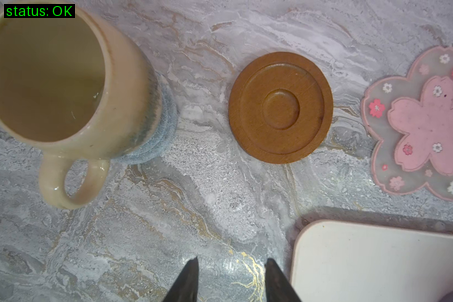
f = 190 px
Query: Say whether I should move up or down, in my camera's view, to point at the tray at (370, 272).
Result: Down
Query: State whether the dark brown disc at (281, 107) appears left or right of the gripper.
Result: Right
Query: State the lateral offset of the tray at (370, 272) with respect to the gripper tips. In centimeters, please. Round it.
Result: 16 cm right
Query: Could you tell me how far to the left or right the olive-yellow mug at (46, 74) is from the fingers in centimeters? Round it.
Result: 14 cm left
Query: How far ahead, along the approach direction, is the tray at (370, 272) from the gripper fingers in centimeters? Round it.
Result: 7 cm
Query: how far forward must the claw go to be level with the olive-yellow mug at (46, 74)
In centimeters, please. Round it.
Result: 10 cm
